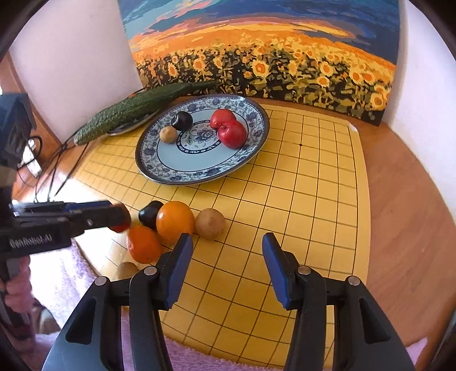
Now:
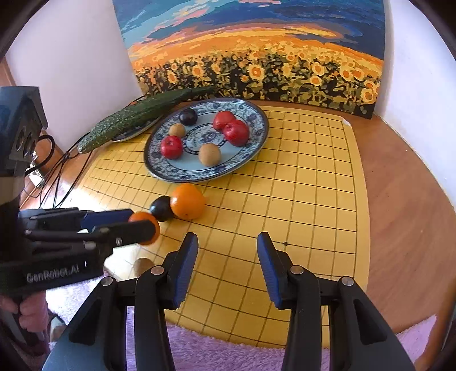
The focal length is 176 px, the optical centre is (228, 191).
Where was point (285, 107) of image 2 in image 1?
[289, 107]
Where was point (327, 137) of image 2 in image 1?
[331, 143]
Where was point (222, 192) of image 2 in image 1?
[213, 196]
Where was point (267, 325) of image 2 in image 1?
[250, 342]
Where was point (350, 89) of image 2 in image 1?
[359, 93]
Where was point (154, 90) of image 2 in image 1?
[153, 83]
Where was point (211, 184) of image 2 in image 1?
[202, 187]
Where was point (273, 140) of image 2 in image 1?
[273, 142]
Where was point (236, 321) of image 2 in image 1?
[218, 335]
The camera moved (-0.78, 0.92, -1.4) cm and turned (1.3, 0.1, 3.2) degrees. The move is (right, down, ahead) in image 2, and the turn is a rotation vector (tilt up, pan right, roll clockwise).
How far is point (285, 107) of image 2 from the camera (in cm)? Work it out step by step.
Match in image 1: (289, 107)
Lens distortion: too large to triangulate
Depth: about 26.2 cm
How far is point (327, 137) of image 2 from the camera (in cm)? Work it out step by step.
Match in image 1: (331, 143)
Lens distortion: too large to triangulate
Depth: about 20.3 cm
